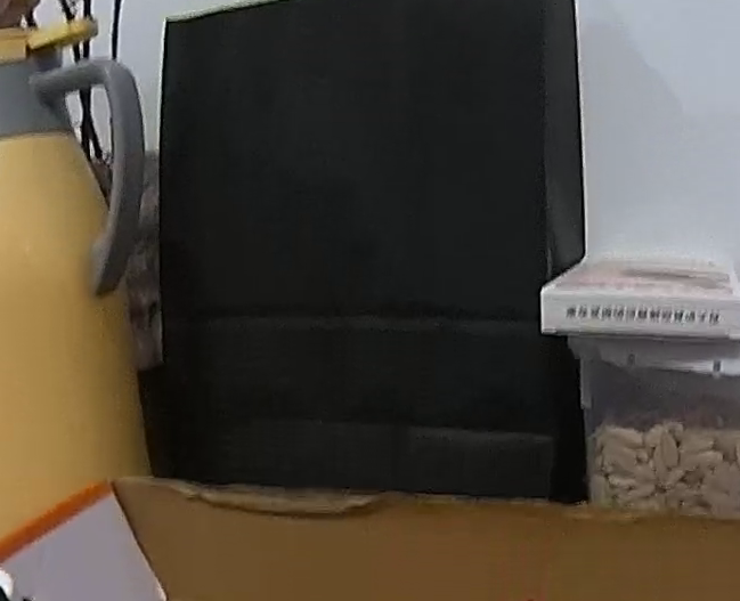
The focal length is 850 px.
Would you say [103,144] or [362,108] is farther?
[103,144]

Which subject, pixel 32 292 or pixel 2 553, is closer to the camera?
pixel 2 553

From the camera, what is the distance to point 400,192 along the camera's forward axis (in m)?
0.472

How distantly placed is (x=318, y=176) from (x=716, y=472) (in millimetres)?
276

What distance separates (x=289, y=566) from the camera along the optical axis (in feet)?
1.216

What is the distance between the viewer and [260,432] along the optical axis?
52.4 centimetres

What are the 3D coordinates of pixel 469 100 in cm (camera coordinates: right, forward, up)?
(4.9, 44.7, 10.9)

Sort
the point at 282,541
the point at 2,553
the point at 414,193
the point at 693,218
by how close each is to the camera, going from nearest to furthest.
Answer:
the point at 2,553 → the point at 282,541 → the point at 414,193 → the point at 693,218

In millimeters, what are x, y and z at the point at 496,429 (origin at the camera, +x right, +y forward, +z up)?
(69, 458, -70)

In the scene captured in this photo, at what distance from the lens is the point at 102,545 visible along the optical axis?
37.7cm

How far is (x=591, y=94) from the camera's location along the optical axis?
20.95 inches

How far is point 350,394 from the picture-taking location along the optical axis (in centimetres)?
49.5

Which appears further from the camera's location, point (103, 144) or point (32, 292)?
point (103, 144)

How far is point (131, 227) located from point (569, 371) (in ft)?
0.806

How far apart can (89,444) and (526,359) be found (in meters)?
0.239

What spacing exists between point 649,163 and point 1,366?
0.399 m

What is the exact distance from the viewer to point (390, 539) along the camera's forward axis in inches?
13.76

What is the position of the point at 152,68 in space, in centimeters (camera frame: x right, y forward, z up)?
(-17.5, 65.1, 19.2)

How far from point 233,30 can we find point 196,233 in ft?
0.429

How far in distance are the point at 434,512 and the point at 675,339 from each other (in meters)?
0.146

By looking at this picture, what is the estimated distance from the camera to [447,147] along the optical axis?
45.6 centimetres

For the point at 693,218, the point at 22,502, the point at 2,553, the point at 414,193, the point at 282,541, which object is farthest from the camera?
the point at 693,218

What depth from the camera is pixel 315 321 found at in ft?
1.652
